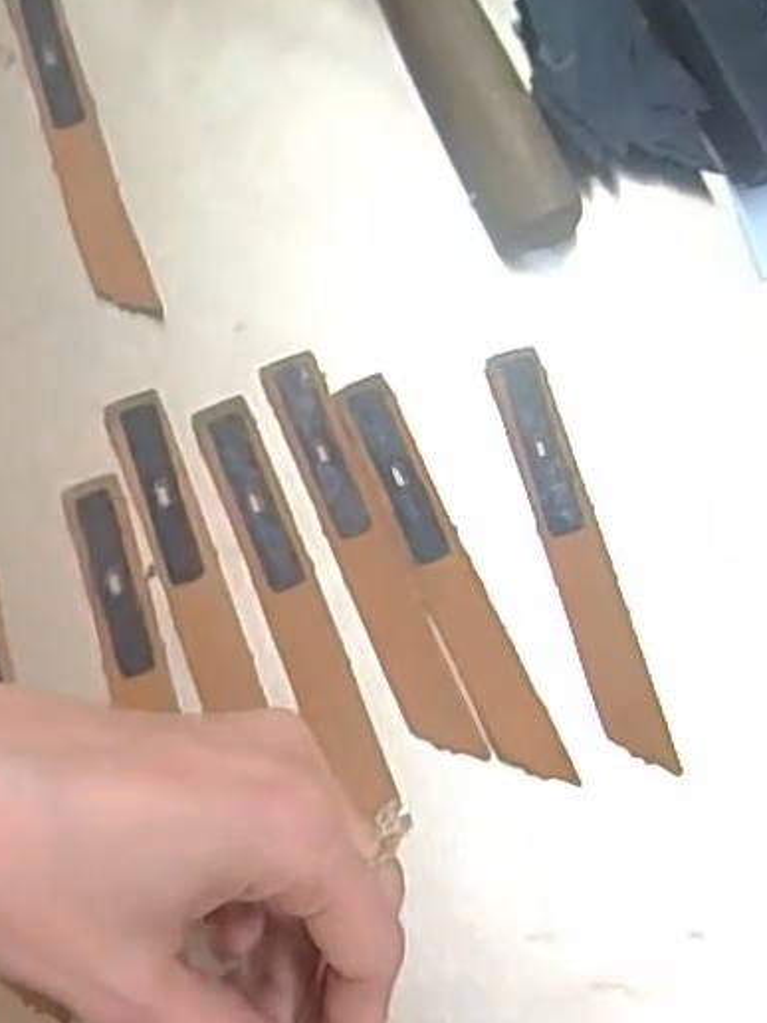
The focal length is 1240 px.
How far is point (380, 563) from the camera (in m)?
0.339
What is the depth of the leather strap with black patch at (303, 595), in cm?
33.8
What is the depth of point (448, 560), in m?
0.339
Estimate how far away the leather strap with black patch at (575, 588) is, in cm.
34.1
